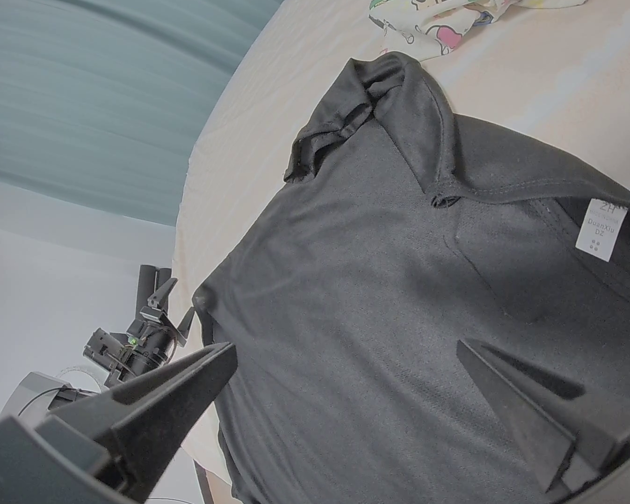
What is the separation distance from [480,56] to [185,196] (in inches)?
47.62

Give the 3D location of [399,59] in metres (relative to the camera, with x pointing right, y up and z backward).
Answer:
(0.072, 0.169, -0.166)

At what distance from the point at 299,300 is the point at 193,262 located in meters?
0.540

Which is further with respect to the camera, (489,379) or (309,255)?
(309,255)

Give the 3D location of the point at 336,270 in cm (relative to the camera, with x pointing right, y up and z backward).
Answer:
(1.9, -1.6, -21.5)

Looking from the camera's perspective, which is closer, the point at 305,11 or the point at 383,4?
the point at 383,4

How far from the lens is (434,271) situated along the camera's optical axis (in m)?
0.145

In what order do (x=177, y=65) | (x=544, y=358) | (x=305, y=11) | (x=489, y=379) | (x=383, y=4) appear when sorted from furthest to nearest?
(x=177, y=65) → (x=305, y=11) → (x=383, y=4) → (x=544, y=358) → (x=489, y=379)

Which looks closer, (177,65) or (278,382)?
(278,382)

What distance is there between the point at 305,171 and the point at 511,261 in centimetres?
21.4

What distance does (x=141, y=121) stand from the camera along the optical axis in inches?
52.61

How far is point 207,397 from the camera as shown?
0.074 m

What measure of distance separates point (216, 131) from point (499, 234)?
96.1 cm

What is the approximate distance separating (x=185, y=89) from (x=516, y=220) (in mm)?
1743

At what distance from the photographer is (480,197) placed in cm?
12.0

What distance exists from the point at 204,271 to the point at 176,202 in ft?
6.514

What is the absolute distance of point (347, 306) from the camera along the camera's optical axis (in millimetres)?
200

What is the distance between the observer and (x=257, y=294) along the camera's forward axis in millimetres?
324

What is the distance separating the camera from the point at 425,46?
0.518ft

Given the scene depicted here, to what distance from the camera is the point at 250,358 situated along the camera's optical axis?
12.52 inches

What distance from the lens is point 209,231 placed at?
23.13 inches

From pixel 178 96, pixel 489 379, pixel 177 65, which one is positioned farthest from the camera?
pixel 178 96

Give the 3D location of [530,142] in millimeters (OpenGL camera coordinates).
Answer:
(124, 61, -99)
